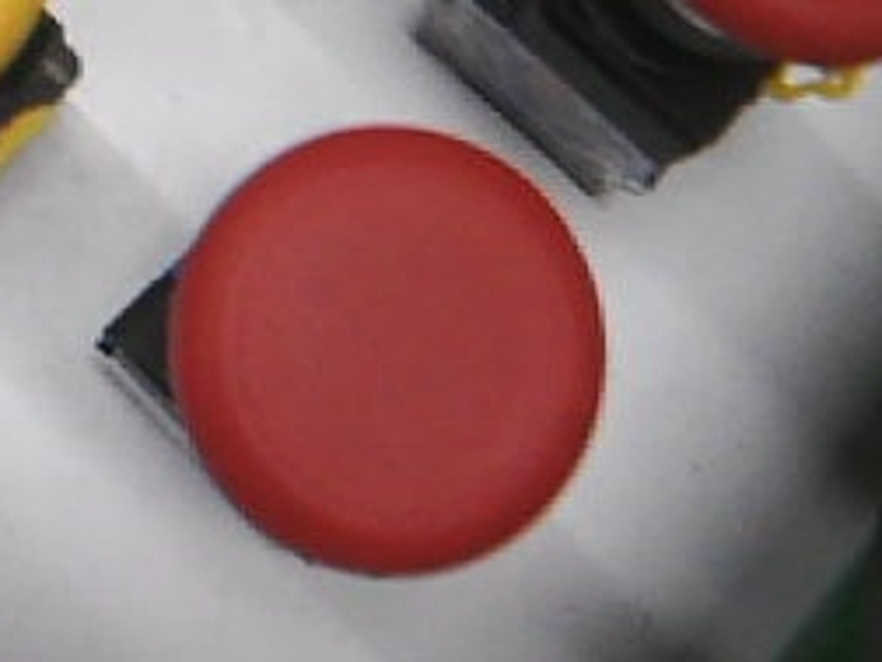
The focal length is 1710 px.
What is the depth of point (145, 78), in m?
0.22
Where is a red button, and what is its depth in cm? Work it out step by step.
Position in the image: (386, 309)
Endpoints: (233, 193), (545, 505)
Size in the image = sqrt((545 - 233)**2 + (505 - 193)**2) = 441 px
Real size ~ 3.8 cm
Distance = focal length * real size / size in the image = 1710 * 3.8 / 441 = 14.7 cm
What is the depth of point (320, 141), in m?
0.15
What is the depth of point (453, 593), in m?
0.22
